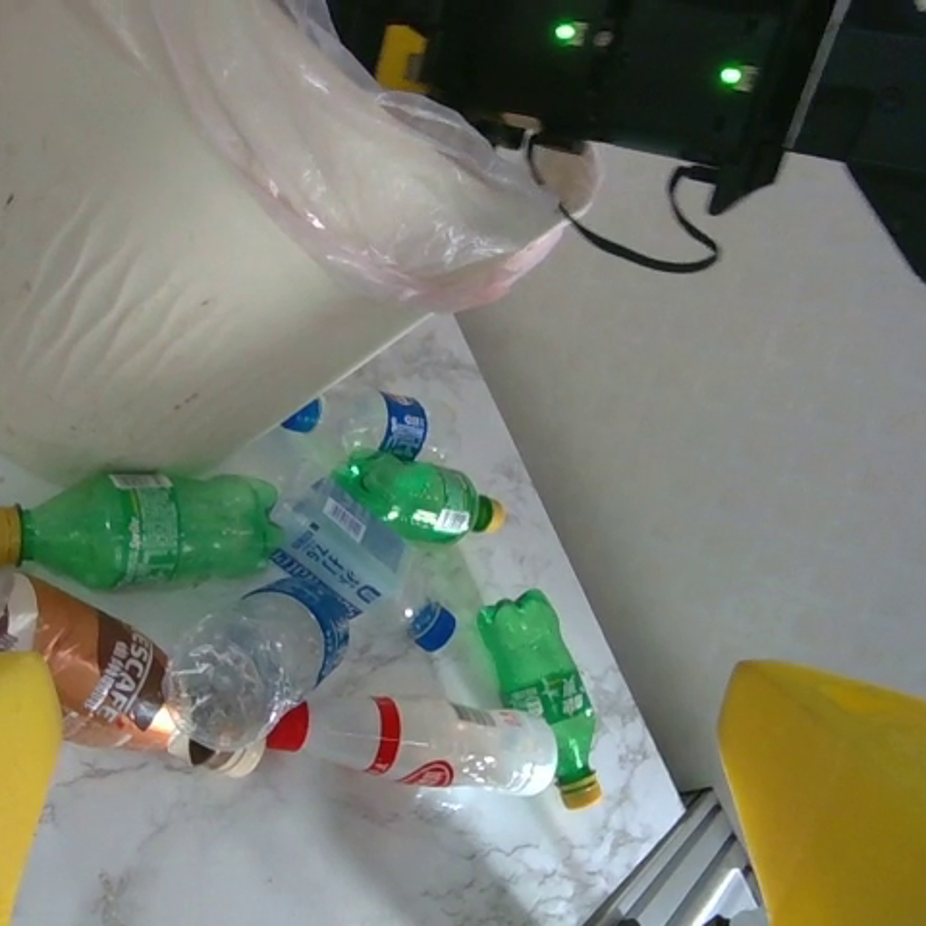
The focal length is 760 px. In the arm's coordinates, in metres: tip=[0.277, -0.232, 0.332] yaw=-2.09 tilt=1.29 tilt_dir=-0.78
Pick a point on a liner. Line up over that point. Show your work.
Liner: at (404, 213)
Spot straight below the gripper: left of the image
Offset right in the image ≈ 0.037 m
Offset up in the image ≈ 0.183 m
Image right, in the arm's axes = (cos(yaw), sin(yaw)) = (cos(-2.09), sin(-2.09)) = (-0.496, -0.868)
Image up, in the arm's axes = (-sin(yaw), cos(yaw)) = (0.868, -0.496)
Move = offset right · image right + offset up · image up = 0.037 · (-0.496, -0.868) + 0.183 · (0.868, -0.496) = (0.140, -0.123) m
Goal = tip + move = (0.277, -0.232) + (0.140, -0.123) = (0.417, -0.355) m
Length of the move = √(0.140² + (-0.123)²) = 0.186 m
Lined up before the move (within 0.02 m)? 0.186 ≥ 0.02, so no
